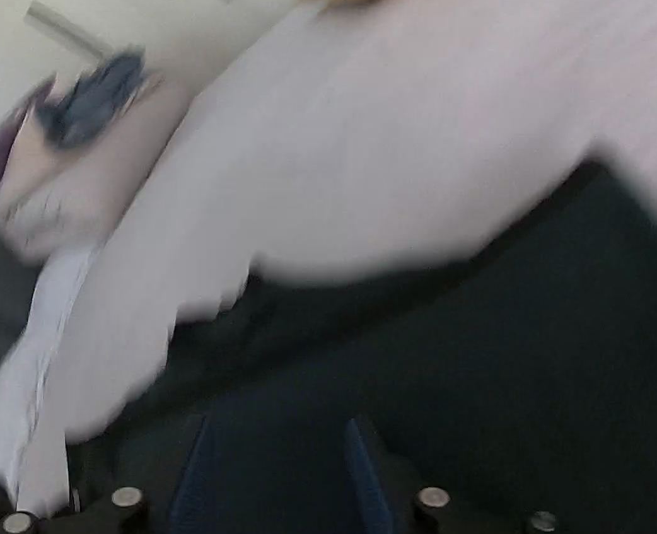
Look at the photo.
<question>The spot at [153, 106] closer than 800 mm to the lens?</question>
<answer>no</answer>
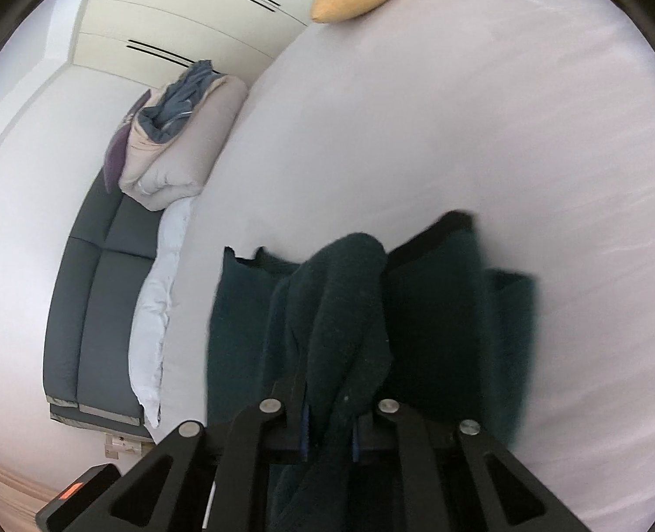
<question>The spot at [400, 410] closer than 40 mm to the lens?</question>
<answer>no</answer>
